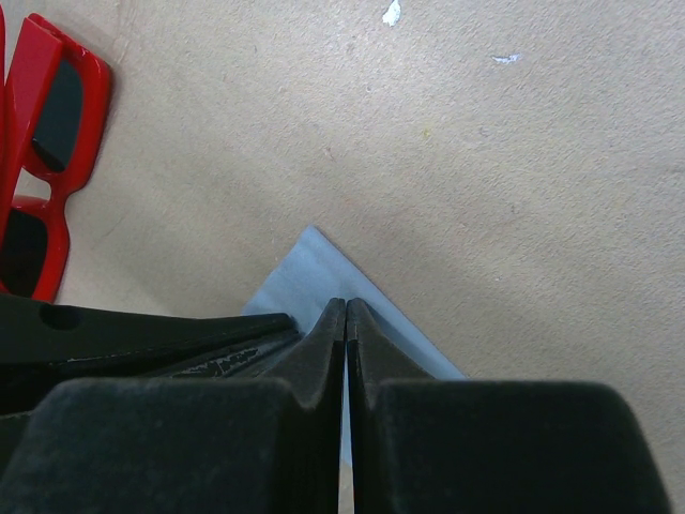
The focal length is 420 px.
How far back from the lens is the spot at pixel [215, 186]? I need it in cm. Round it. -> 16 cm
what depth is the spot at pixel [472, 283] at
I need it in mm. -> 137 mm
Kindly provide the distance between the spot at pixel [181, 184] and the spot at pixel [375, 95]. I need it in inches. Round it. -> 3 in
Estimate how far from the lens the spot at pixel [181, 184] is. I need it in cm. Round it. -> 17 cm
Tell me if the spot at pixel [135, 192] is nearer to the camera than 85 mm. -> no
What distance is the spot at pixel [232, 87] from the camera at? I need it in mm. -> 151 mm
